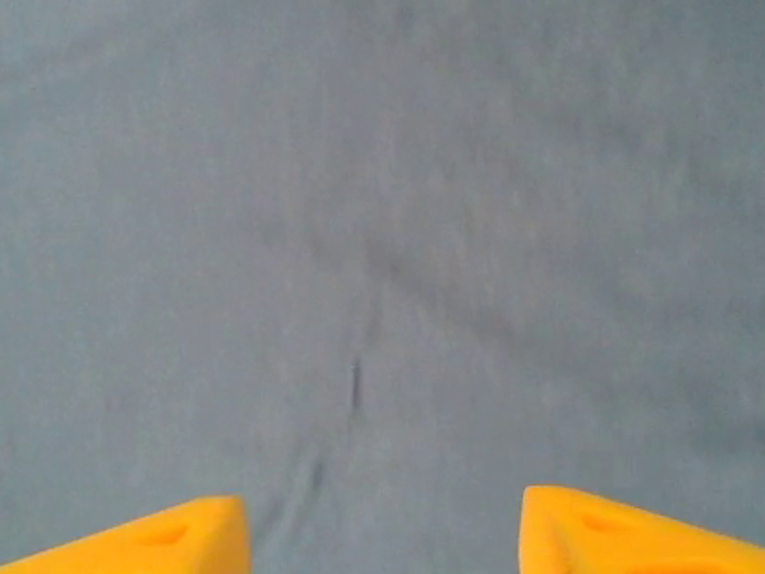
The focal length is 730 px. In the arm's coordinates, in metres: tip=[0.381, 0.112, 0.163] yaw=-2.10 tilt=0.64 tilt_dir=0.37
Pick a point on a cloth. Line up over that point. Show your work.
Cloth: at (374, 173)
Where the gripper would land: (624, 336)
Gap right in the picture ≈ -0.084 m
Gap up in the picture ≈ 0.051 m
Picture right, in the arm's axes = (cos(yaw), sin(yaw)) = (cos(-2.10), sin(-2.10)) = (-0.505, -0.863)
Picture up, in the arm's axes = (-sin(yaw), cos(yaw)) = (0.863, -0.505)
Move = gap right * picture right + gap up * picture up = -0.084 * (-0.505, -0.863) + 0.051 * (0.863, -0.505) = (0.086, 0.047) m
Target = tip + move = (0.381, 0.112) + (0.086, 0.047) = (0.467, 0.159) m
Distance to move = sqrt(0.086^2 + 0.047^2) = 0.098 m
Lined up to begin with (within 0.02 m)? 0.098 >= 0.02, so no
